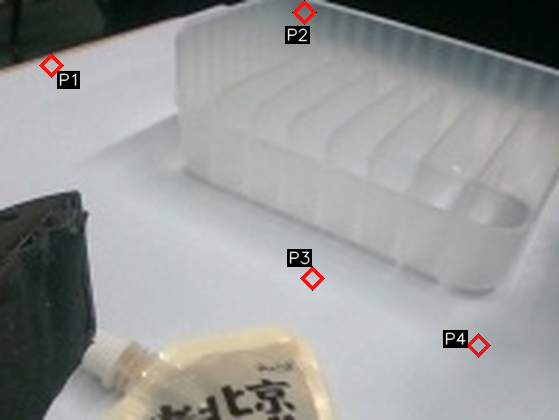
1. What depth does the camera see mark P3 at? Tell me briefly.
Along the camera's viewing axis, mark P3 is 34.3cm out.
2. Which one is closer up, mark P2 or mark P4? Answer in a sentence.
Mark P2 and mark P4 differ in depth, and the closer of them is mark P4.
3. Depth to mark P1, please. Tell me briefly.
Along the camera's viewing axis, mark P1 is 53.3cm out.
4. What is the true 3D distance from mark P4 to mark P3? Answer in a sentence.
Measured point to point, mark P4 and mark P3 are 9.3cm apart.
